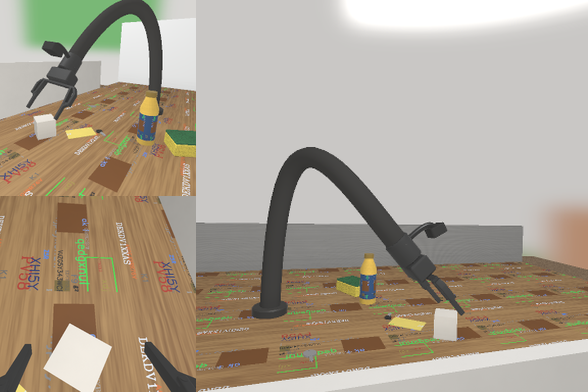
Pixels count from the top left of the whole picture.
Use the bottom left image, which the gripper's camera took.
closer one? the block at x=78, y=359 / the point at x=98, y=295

The block at x=78, y=359 is the nearer one.

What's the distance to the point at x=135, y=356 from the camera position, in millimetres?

235 millimetres from the camera.

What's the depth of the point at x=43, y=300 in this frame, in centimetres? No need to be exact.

Somewhere near 24 centimetres.

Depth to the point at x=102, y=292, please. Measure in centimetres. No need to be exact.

It's 27 centimetres away.

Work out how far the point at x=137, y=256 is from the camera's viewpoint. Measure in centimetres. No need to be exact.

Roughly 32 centimetres.

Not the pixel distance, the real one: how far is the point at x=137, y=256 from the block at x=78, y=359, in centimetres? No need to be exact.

Around 22 centimetres, point to point.

